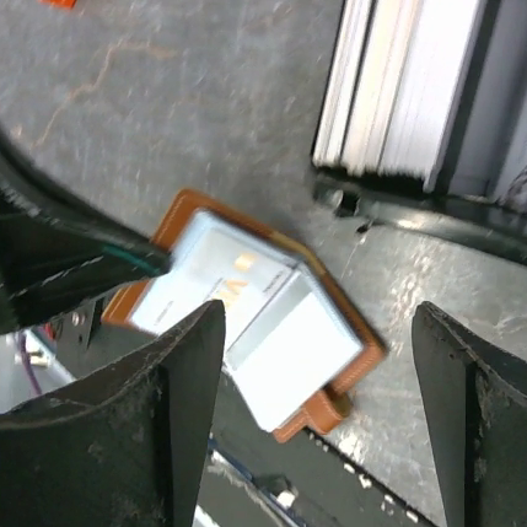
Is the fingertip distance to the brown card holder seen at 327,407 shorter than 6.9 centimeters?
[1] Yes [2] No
2
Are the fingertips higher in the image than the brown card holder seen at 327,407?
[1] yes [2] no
1
